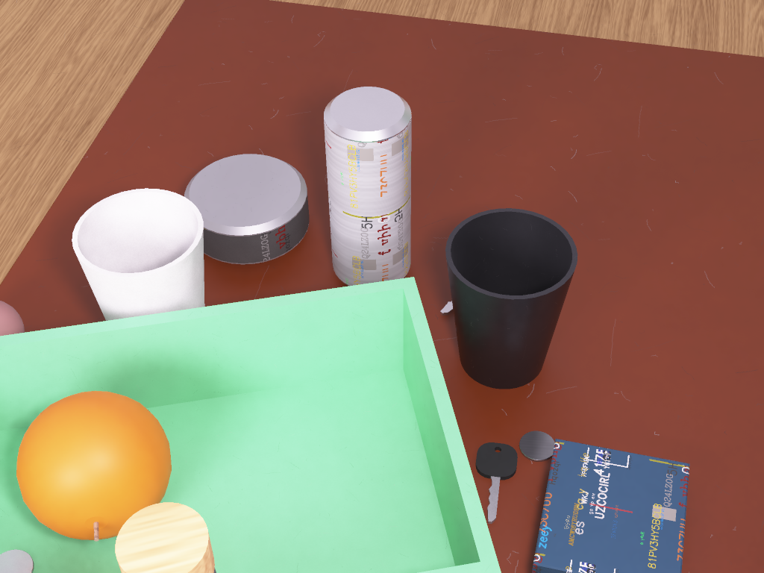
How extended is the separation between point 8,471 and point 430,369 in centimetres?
25.5

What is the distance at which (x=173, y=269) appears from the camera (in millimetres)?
650

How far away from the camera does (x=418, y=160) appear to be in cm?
86.9

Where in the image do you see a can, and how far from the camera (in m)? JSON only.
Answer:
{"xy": [369, 184], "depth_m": 0.701}

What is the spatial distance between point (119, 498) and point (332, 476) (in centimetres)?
12.9

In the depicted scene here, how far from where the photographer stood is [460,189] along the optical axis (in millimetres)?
845

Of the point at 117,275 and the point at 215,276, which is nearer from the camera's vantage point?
the point at 117,275

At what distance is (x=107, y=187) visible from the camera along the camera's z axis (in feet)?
2.795

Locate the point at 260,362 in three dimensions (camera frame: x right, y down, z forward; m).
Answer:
(-0.073, 0.045, 0.691)

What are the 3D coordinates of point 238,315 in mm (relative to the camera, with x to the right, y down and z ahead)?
(-82, 17, 660)

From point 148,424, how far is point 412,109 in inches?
15.68

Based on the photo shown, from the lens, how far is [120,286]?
0.649 m

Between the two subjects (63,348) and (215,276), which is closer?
(63,348)

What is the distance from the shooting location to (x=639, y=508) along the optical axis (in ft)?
2.027

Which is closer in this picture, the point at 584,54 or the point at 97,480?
the point at 97,480

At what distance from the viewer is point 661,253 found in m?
0.795

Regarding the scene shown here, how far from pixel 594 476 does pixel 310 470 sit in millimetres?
162

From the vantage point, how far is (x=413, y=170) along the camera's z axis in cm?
86.1

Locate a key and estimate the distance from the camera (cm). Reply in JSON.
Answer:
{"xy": [495, 470], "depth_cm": 66.6}
